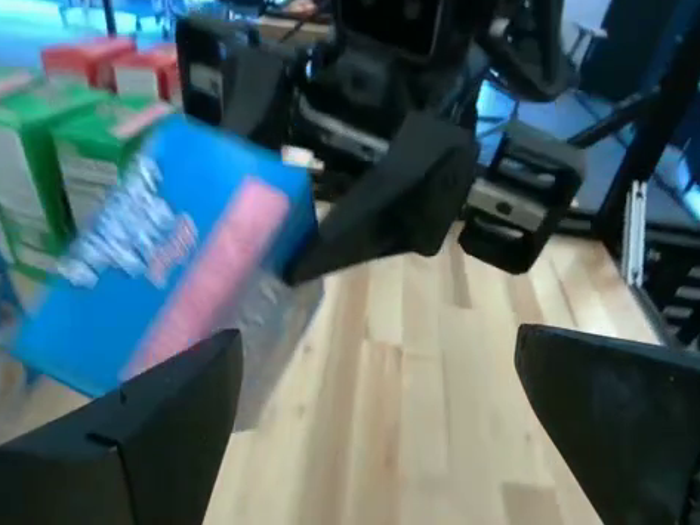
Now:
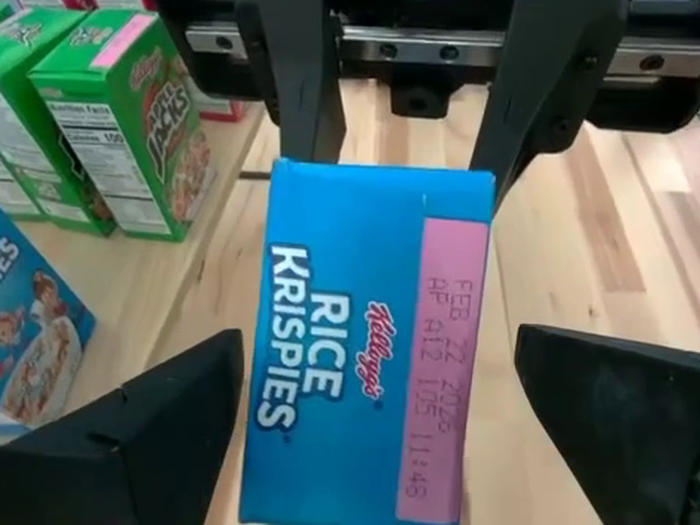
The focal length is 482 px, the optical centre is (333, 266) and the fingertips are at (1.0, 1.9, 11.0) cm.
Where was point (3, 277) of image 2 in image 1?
out of view
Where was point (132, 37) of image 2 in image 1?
[151, 118]
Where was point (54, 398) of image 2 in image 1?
out of view
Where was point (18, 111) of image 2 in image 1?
[30, 160]
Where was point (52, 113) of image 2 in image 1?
[61, 166]
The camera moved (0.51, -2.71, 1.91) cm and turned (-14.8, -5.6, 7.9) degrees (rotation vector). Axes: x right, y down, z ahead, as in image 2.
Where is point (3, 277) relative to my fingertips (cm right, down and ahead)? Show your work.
Same point in image 1: out of view, so can't triangulate
Estimated depth ≈ 20.9 cm
Right of the camera ≈ -14.5 cm
Down from the camera ≈ 0.5 cm
Offset = (right, down, depth) − fingertips = (-14.5, 0.5, 20.9) − (1.0, 1.9, 11.0) = (-15.5, -1.4, 9.9) cm
Would the fingertips close on that exact spot? no
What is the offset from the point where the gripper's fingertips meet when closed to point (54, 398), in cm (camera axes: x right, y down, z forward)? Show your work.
Same point in image 1: out of view, so can't triangulate
Estimated depth ≈ 24.2 cm
Right of the camera ≈ -14.2 cm
Down from the camera ≈ 6.7 cm
Offset = (right, down, depth) − fingertips = (-14.2, 6.7, 24.2) − (1.0, 1.9, 11.0) = (-15.2, 4.8, 13.2) cm
Would the fingertips close on that exact spot? no
